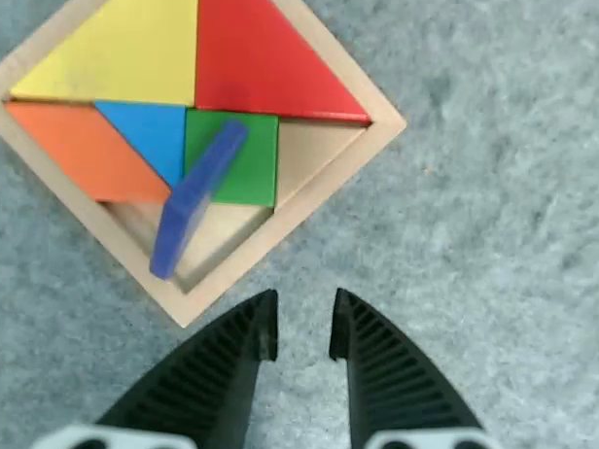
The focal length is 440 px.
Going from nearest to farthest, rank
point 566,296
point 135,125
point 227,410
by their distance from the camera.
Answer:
point 227,410 < point 135,125 < point 566,296

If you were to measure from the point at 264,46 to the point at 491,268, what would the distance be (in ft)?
0.43

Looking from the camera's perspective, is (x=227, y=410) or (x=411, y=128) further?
(x=411, y=128)

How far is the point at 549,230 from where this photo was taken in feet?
0.61

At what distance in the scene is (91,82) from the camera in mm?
166

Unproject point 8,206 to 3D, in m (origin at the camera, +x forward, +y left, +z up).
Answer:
(0.177, 0.116, 0.007)

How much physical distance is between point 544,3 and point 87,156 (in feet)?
0.64

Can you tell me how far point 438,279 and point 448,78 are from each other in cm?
8.4

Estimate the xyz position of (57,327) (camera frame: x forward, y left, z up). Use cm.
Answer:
(18.1, 9.8, -4.2)

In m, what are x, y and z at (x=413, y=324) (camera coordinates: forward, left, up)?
(0.187, -0.049, -0.043)

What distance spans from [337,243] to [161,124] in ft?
0.28

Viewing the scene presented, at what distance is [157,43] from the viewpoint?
0.17m

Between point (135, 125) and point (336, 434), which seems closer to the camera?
point (135, 125)

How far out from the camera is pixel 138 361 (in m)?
0.18

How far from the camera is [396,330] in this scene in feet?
0.35

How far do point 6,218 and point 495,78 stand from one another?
0.21 meters

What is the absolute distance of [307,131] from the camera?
0.17 meters

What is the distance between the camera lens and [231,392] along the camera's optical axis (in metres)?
0.09

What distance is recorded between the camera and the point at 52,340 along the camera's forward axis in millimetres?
181

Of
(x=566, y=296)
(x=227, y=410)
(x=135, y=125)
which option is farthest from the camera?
(x=566, y=296)

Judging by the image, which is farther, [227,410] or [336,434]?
[336,434]

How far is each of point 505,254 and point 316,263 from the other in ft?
0.27

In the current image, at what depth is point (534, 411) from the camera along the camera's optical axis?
0.19 metres
